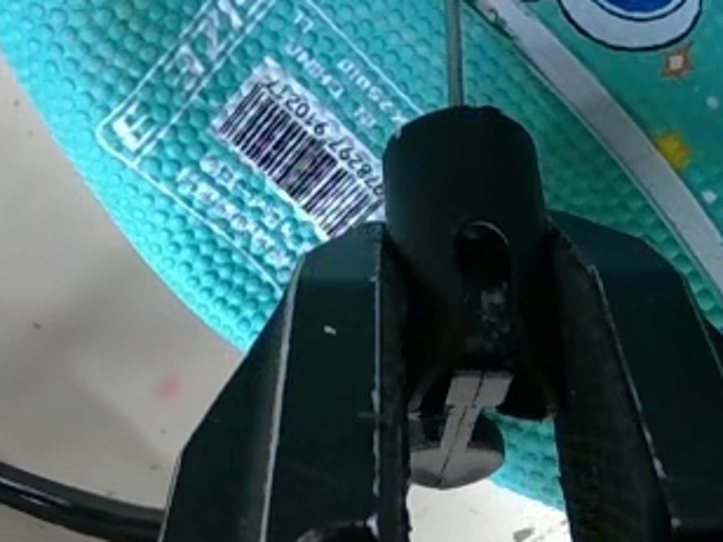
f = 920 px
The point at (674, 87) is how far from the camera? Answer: That's 10.0 centimetres.
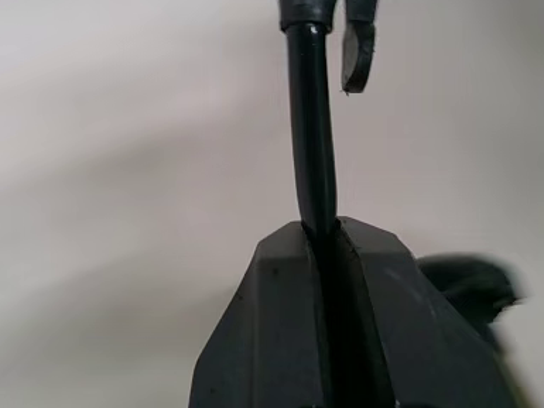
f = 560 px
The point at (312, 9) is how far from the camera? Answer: That's 9.0 centimetres.
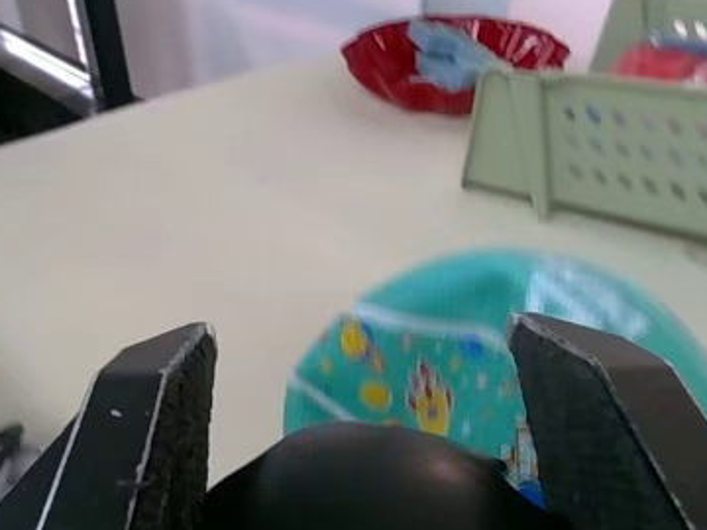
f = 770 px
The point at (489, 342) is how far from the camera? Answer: That's 28.3 centimetres.
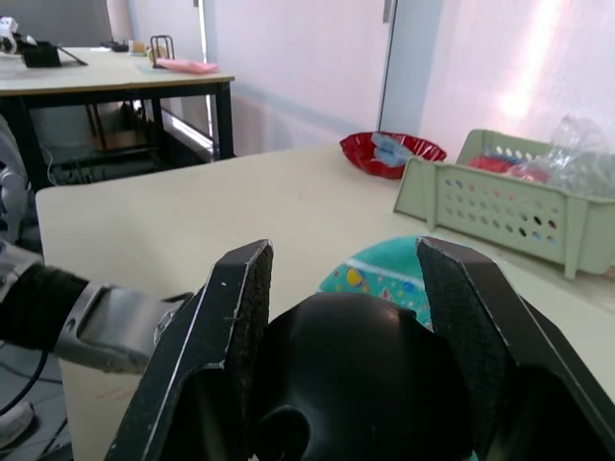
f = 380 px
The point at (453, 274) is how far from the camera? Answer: That's 7.6 centimetres.
